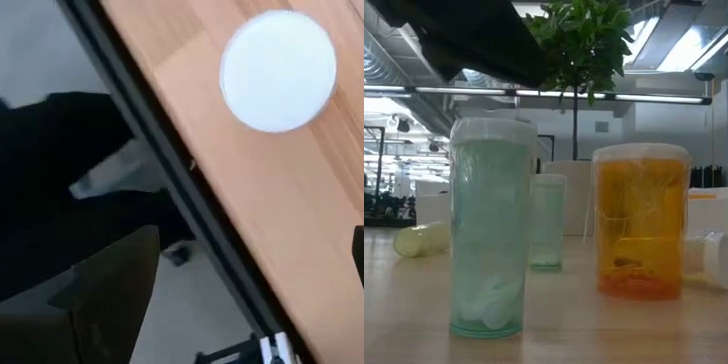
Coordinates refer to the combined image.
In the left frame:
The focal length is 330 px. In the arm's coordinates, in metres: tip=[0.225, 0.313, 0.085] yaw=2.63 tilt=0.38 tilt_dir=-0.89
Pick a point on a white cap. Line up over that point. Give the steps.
White cap: at (278, 70)
Where the gripper would land: (306, 180)
Offset right in the image ≈ -0.003 m
Offset up in the image ≈ 0.057 m
Image right, in the arm's axes = (cos(yaw), sin(yaw)) = (cos(2.63), sin(2.63)) = (-0.872, 0.490)
Image up, in the arm's axes = (-sin(yaw), cos(yaw)) = (-0.490, -0.872)
Move = offset right × image right + offset up × image up = -0.003 × (-0.872, 0.490) + 0.057 × (-0.490, -0.872) = (-0.025, -0.051) m
Target = tip + move = (0.225, 0.313) + (-0.025, -0.051) = (0.200, 0.262) m
Distance to move = √((-0.025)² + (-0.051)²) = 0.057 m
Lined up before the move (within 0.02 m)? 0.057 ≥ 0.02, so no
